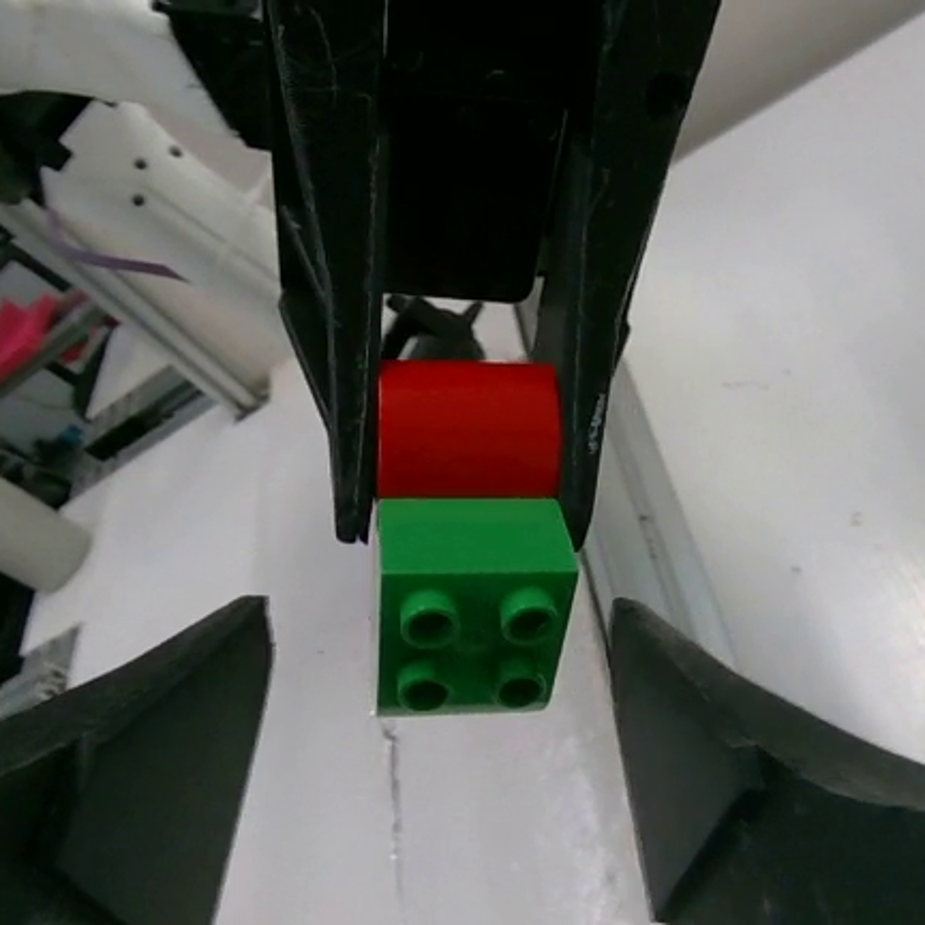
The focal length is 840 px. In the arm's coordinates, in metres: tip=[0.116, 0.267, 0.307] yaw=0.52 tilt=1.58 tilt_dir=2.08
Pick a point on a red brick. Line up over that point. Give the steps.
Red brick: pixel (469, 429)
Going straight down, the gripper lands at: (437, 615)
Error right in the picture ≈ 0.018 m
Error up in the picture ≈ 0.022 m
Picture right, in the arm's axes = (cos(yaw), sin(yaw)) = (cos(0.52), sin(0.52)) = (0.868, 0.497)
Picture up, in the arm's axes = (-sin(yaw), cos(yaw)) = (-0.497, 0.868)
Move = error right × picture right + error up × picture up = 0.018 × (0.868, 0.497) + 0.022 × (-0.497, 0.868) = (0.005, 0.028) m
Target = tip + move = (0.116, 0.267) + (0.005, 0.028) = (0.121, 0.295) m
Distance to move = √(0.005² + 0.028²) = 0.028 m
Lined up before moving (within 0.02 m)? 0.028 ≥ 0.02, so no
